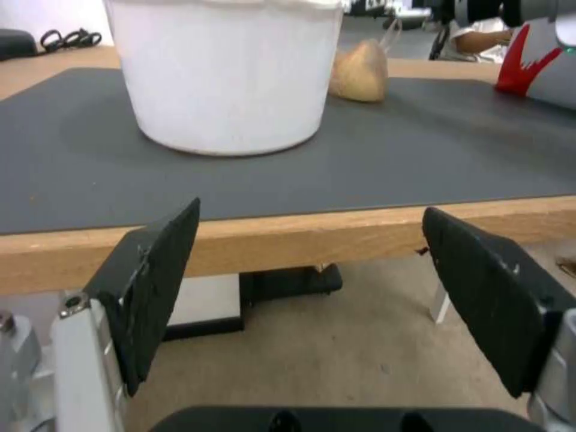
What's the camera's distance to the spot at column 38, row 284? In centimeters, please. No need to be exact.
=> 18 centimeters
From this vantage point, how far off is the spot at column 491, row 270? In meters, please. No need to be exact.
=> 0.09 meters
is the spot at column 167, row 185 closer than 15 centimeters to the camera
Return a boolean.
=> false
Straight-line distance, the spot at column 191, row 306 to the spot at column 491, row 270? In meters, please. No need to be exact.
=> 1.09 meters
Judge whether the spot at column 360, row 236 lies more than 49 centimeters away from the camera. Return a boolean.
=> false
